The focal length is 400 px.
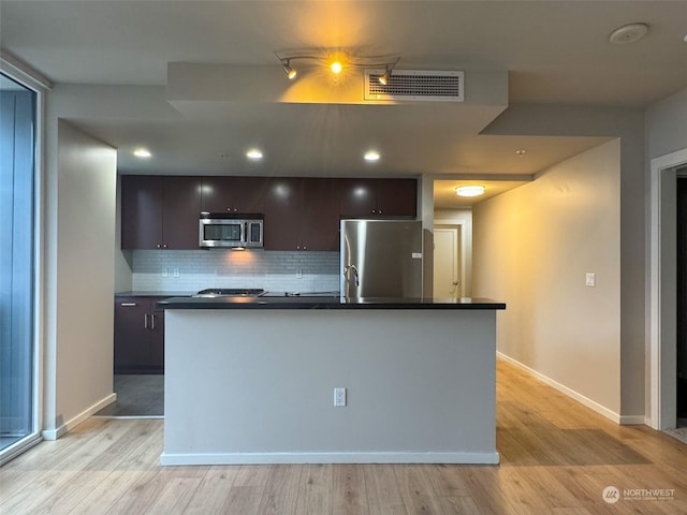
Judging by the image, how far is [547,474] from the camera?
92.3 inches

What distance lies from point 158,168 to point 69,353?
2.22m

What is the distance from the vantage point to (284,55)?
2.35 metres

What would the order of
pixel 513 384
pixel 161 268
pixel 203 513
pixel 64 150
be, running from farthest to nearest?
1. pixel 161 268
2. pixel 513 384
3. pixel 64 150
4. pixel 203 513

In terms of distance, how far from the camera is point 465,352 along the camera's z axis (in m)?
2.46

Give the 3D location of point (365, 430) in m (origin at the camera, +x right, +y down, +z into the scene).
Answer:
(0.13, 1.05, 2.45)

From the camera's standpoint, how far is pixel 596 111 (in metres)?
3.15

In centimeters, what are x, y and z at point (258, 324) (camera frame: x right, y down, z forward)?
(-51, 40, 243)

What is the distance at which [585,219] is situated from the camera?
356 centimetres

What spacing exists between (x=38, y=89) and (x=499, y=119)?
3.29 meters

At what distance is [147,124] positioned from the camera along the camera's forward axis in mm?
2994

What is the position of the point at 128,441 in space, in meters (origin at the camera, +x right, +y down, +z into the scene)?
(-1.46, 1.25, 2.75)

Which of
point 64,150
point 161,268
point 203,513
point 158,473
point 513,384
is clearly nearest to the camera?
point 203,513

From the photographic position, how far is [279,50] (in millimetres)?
2312

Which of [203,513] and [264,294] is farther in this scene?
[264,294]

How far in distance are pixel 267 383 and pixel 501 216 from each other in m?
3.96

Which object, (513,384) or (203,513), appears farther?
(513,384)

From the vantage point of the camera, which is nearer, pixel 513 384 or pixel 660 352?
pixel 660 352

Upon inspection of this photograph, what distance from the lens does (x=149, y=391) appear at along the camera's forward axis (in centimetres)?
386

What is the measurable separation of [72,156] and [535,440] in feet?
12.8

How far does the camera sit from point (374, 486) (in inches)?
86.3

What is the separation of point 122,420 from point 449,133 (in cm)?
332

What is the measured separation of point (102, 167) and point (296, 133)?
172 centimetres
